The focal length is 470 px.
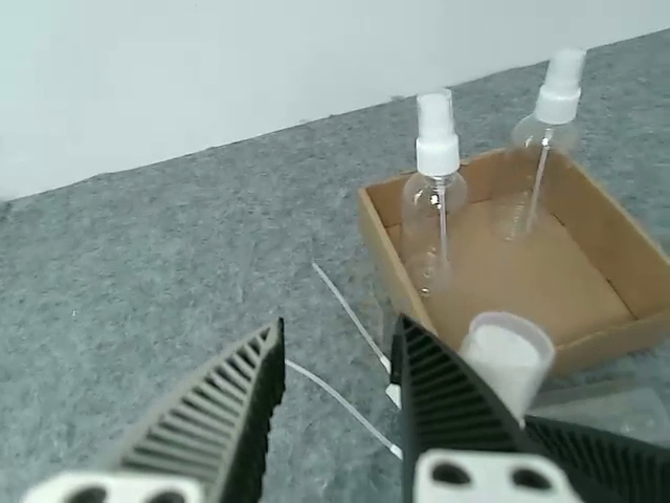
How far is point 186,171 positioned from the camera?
406 millimetres

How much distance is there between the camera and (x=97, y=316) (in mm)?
328

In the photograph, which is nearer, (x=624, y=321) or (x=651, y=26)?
(x=624, y=321)

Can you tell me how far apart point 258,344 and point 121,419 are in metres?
0.218

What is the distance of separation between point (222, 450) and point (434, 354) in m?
0.051

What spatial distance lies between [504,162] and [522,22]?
0.208m

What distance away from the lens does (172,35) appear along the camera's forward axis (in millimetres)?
368

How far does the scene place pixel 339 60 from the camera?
1.361ft

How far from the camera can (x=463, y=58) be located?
0.446m

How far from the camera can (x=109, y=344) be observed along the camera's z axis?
31.5 centimetres

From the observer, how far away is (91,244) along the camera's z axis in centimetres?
36.7

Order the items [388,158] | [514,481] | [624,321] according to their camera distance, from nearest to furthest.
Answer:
[514,481] → [624,321] → [388,158]

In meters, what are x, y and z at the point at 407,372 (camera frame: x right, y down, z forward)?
(0.016, 0.025, 0.104)

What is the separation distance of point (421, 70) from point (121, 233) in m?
0.300

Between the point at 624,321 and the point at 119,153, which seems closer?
the point at 624,321

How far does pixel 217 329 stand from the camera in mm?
312

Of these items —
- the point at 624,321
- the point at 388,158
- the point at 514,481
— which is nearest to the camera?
the point at 514,481

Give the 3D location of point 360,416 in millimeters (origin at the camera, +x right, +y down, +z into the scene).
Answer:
(15, 92, 271)

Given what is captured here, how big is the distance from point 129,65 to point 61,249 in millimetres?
154

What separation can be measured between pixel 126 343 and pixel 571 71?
1.018ft

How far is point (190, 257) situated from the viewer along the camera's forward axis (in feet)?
1.145

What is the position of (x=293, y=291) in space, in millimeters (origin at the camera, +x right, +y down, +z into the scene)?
(-28, 24, 322)
